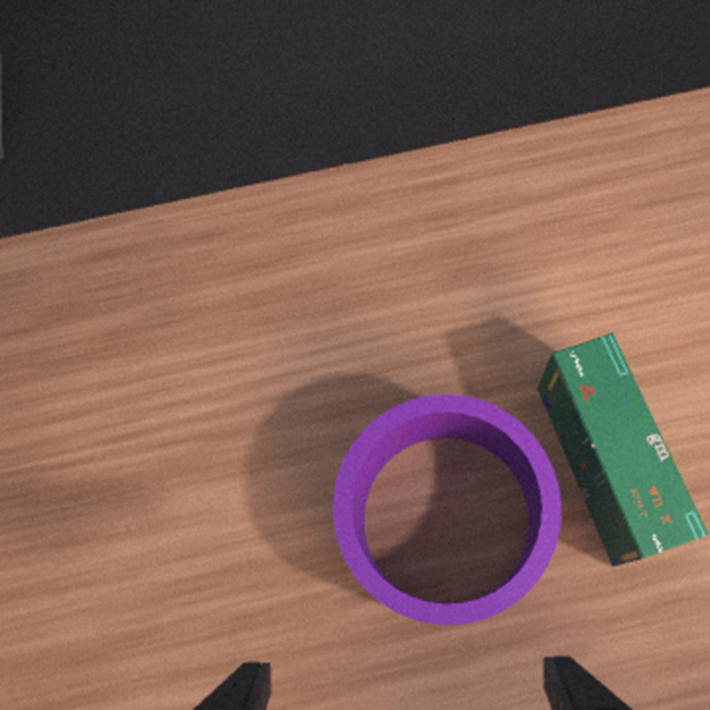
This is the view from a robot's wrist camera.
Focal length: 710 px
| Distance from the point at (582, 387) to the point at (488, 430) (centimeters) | 4.4cm |
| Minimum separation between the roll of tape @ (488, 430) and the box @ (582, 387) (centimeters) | 1.7cm |
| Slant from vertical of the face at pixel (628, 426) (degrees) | 90° |
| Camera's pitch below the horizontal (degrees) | 69° |
